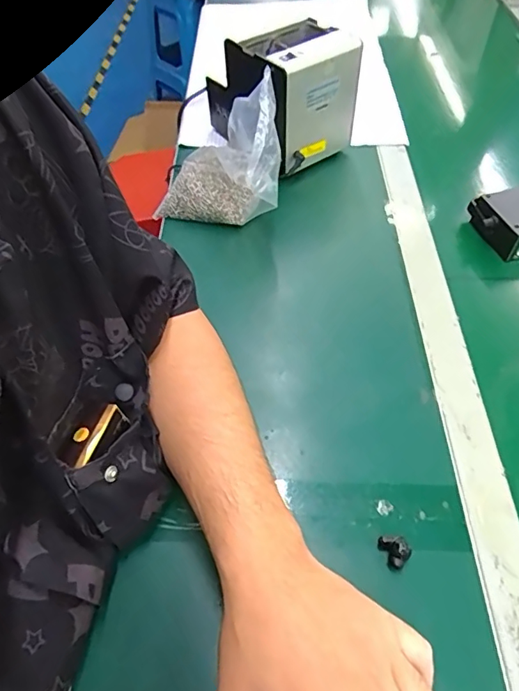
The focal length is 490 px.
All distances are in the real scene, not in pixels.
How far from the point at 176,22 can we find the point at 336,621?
2.27 m

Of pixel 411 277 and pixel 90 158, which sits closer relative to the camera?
pixel 90 158

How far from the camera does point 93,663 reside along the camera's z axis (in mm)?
347

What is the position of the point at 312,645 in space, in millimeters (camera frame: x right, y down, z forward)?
(30, 170, 276)

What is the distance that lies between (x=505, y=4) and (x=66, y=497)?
129.4 centimetres

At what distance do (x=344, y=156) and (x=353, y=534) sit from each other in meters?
0.53

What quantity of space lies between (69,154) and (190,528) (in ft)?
0.96

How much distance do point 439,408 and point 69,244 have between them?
1.138ft

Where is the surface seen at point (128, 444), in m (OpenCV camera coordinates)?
(-0.095, 0.072, 0.353)

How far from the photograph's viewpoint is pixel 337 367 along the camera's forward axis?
50.3cm

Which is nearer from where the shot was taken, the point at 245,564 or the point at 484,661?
the point at 245,564

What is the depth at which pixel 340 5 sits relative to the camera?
1.08 metres

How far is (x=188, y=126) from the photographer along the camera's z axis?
80.6 cm

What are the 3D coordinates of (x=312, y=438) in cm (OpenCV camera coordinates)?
(5.0, 8.7, 45.7)

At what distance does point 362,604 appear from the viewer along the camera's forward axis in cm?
30.7

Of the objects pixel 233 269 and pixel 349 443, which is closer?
pixel 349 443

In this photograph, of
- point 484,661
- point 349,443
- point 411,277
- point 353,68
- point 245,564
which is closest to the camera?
point 245,564

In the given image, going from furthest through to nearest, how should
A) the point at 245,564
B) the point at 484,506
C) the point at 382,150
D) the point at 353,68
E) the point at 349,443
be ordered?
the point at 382,150, the point at 353,68, the point at 349,443, the point at 484,506, the point at 245,564

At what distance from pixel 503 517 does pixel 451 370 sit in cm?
14.4

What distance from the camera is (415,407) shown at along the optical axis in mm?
456

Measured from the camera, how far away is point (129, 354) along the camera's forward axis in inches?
14.28

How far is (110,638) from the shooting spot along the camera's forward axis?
14.02 inches

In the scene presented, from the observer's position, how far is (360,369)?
1.625ft
